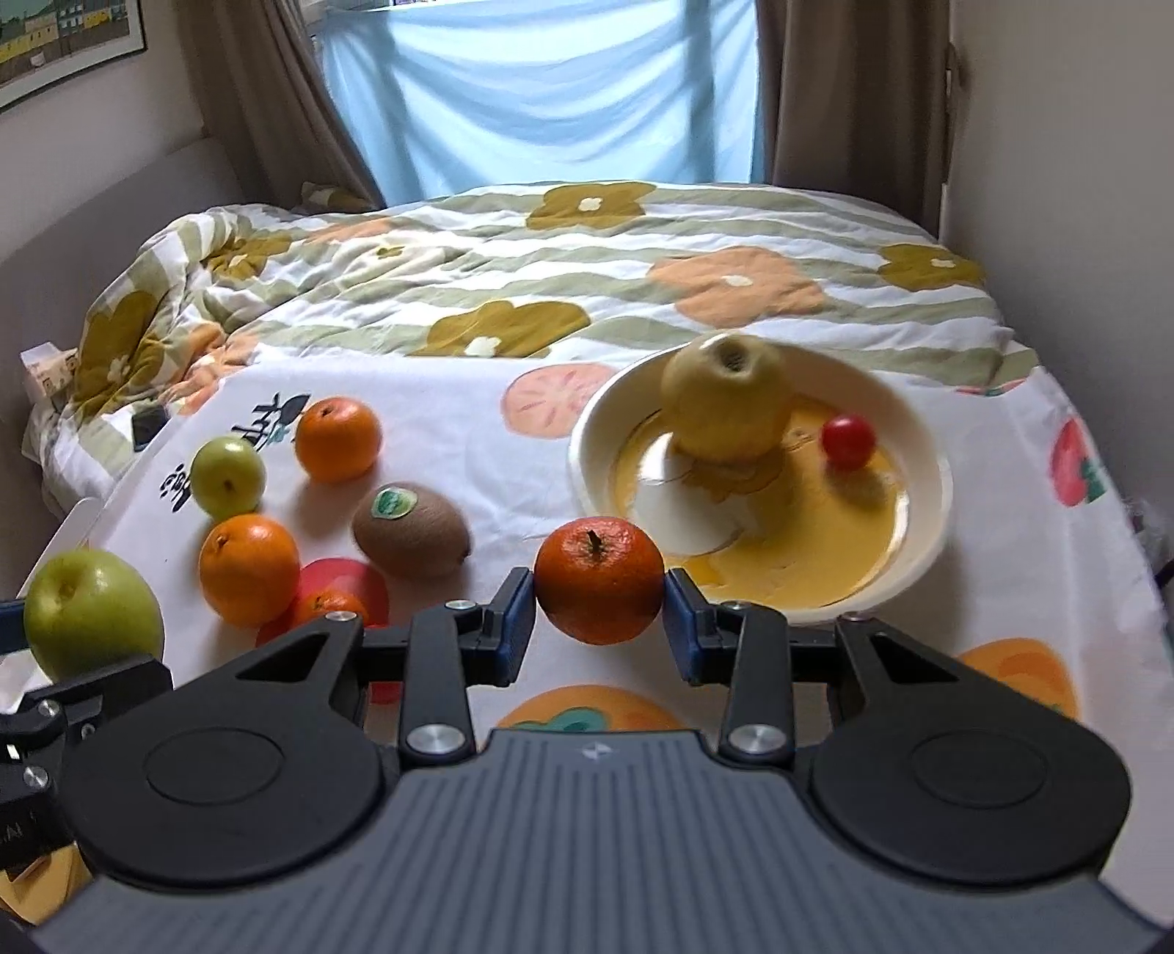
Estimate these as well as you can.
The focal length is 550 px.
If the arm's fingers were set just wide enough for the pear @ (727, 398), would they be too wide for the cherry tomato @ (850, 439)?

yes

When sorting by increasing size, is it an error if the pear comes earlier than the cherry tomato @ (850, 439)?

yes

